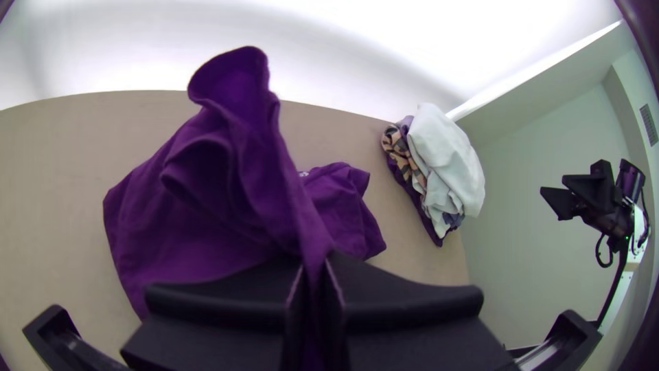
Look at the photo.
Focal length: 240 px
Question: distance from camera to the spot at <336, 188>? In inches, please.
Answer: 13.0 inches

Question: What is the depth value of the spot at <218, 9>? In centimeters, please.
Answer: 26.4 centimeters

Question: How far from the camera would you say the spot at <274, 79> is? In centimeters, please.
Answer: 44.3 centimeters

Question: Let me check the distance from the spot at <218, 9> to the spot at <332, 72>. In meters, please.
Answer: 0.301 meters

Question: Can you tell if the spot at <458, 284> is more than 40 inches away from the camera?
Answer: no

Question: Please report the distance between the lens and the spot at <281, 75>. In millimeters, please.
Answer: 457 millimeters

